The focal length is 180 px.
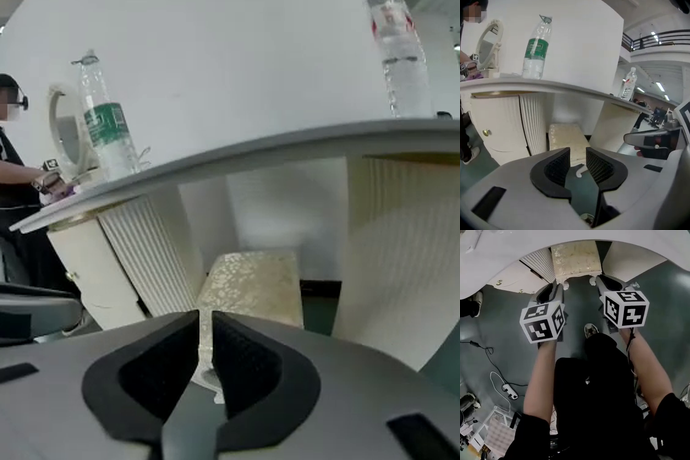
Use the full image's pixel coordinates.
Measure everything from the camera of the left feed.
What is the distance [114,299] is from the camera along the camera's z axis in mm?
375

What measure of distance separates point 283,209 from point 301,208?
0.226ft

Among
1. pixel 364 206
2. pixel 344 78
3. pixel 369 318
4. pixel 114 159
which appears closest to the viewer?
pixel 364 206

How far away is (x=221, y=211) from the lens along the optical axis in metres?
0.81

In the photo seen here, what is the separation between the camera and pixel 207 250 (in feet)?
3.12

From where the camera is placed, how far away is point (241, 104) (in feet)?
1.92

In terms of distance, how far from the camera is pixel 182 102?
2.096 ft

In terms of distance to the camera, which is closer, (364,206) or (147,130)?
(364,206)

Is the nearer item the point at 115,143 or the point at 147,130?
the point at 115,143

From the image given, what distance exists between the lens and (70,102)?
2.737ft

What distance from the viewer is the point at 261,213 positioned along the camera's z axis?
74.8 cm

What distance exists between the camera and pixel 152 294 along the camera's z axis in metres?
0.42

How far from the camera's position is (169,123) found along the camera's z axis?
2.300 feet

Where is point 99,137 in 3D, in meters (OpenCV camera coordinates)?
(-0.261, -0.189, 0.298)

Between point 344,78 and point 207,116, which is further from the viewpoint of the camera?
point 207,116

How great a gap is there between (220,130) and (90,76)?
0.47m

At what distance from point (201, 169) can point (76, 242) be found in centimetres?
33.7

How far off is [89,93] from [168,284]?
1.587 feet

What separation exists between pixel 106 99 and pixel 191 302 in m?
0.56

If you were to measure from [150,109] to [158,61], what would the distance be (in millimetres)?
213

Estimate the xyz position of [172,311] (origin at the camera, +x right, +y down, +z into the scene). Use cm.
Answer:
(-15.4, 22.3, 46.7)

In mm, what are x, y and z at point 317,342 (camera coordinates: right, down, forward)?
(43, 53, 79)

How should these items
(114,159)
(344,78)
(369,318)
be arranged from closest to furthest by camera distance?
(369,318), (114,159), (344,78)
